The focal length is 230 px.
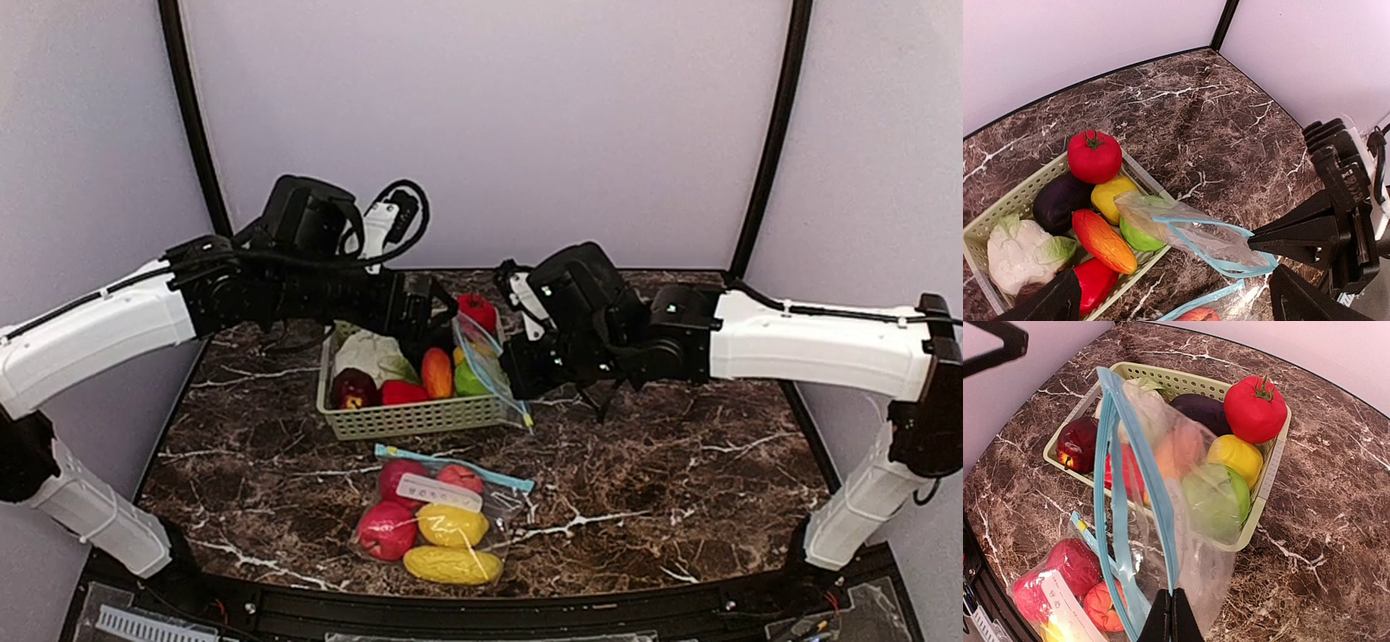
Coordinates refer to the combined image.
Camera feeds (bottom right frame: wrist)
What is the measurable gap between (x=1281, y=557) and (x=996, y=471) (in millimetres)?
572

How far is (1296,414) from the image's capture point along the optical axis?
1.168 ft

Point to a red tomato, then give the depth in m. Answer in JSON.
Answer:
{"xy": [1255, 407], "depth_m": 0.225}

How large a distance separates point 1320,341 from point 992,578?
0.80m

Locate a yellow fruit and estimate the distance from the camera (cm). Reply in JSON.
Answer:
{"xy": [1234, 458], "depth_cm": 25.7}

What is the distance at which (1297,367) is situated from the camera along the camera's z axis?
1.369 ft

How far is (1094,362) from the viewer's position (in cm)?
50.8

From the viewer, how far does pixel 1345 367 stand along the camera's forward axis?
1.134ft

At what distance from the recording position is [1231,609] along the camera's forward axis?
0.25m

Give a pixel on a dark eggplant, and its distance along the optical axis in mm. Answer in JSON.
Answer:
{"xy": [1203, 410], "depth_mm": 292}

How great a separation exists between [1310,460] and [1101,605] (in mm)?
358

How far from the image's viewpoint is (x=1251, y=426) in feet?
0.77

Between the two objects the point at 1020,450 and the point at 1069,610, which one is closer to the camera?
the point at 1069,610

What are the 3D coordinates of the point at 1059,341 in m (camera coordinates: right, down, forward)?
(-0.307, -0.388, 0.499)

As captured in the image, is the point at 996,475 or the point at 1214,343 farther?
the point at 1214,343

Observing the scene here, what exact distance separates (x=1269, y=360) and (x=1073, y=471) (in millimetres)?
449

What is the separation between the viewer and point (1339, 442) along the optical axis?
1.055 ft

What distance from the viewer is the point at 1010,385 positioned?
455 millimetres

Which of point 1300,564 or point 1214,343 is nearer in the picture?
point 1300,564

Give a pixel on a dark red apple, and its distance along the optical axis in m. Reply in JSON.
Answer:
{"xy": [1077, 442], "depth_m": 0.268}

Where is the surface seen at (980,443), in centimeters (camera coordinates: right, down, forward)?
(-50.6, -10.4, 45.9)
